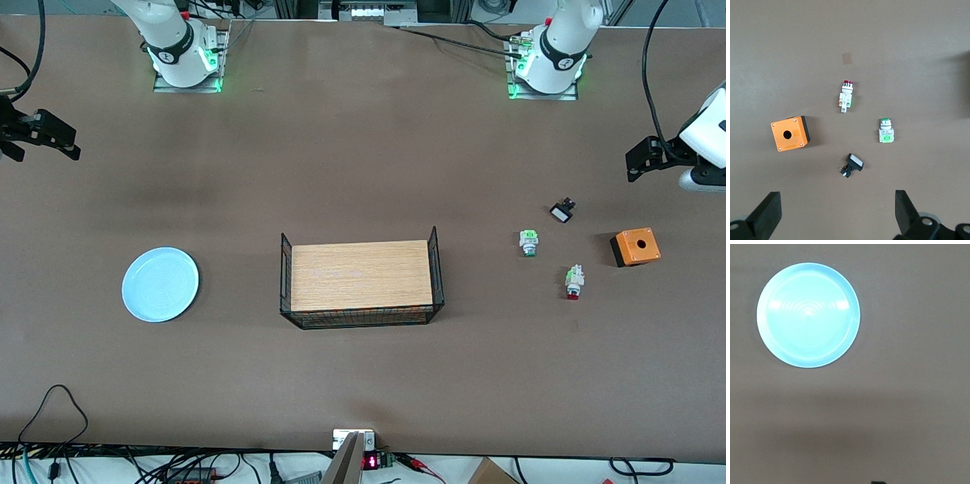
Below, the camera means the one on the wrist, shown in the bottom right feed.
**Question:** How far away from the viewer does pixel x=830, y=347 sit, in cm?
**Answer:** About 55.9 cm.

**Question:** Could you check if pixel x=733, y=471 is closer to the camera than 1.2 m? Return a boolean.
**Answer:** True

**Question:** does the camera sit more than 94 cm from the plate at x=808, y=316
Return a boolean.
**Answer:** False

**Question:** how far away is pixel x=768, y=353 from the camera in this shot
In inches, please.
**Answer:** About 21.7 in.

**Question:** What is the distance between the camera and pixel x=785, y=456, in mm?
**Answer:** About 574 mm.

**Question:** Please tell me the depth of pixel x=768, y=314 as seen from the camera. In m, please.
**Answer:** About 0.539 m.

